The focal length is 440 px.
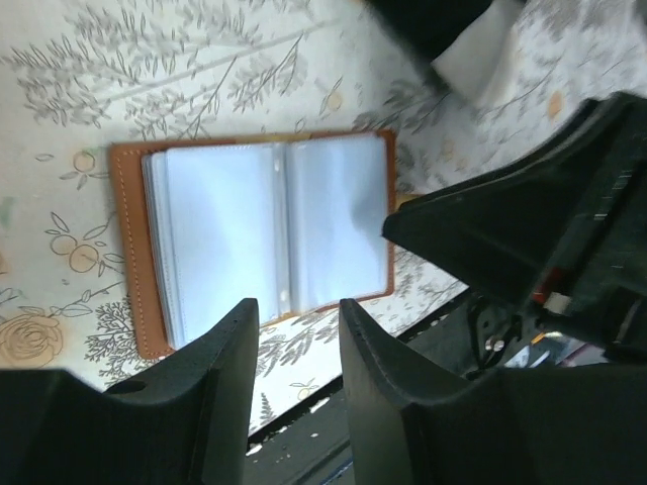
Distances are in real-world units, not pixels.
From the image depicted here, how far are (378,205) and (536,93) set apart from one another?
7.17 inches

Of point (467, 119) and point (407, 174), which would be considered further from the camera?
point (467, 119)

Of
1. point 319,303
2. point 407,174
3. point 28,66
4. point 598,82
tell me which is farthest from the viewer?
point 598,82

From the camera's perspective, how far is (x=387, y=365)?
0.280 ft

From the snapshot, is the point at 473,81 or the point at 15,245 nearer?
the point at 15,245

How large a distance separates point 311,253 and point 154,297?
8.7 centimetres

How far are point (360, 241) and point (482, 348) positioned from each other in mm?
172

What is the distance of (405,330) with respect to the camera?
317 mm

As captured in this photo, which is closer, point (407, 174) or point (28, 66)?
point (28, 66)

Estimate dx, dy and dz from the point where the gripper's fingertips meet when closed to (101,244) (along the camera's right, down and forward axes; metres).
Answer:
(-0.091, -0.020, 0.041)

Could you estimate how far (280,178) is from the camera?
8.85 inches

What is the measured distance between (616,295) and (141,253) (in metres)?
0.314

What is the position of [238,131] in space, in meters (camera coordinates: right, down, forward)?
(-0.043, -0.055, 0.215)

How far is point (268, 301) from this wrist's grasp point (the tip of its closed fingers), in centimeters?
9.2

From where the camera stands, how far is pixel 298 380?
27.0 centimetres

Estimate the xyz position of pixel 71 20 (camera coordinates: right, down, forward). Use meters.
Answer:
(-0.100, -0.087, 0.167)

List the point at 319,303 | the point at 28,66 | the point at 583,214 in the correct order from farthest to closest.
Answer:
1. the point at 319,303
2. the point at 583,214
3. the point at 28,66

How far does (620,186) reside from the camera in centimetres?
17.8

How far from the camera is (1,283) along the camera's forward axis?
17.1cm

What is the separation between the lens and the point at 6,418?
0.100 ft

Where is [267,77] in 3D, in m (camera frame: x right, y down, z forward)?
(-0.028, -0.083, 0.218)

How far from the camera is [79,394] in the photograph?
36mm

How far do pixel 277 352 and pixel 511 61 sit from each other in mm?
234

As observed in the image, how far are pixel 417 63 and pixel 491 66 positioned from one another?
44 mm

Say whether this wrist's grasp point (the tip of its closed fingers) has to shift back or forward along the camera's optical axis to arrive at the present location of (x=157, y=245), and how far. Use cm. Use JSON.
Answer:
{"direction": "forward", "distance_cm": 5.0}

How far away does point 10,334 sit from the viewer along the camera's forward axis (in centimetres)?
17.7

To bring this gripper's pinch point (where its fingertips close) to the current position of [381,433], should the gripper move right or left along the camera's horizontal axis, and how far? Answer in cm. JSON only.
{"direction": "right", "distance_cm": 1.7}
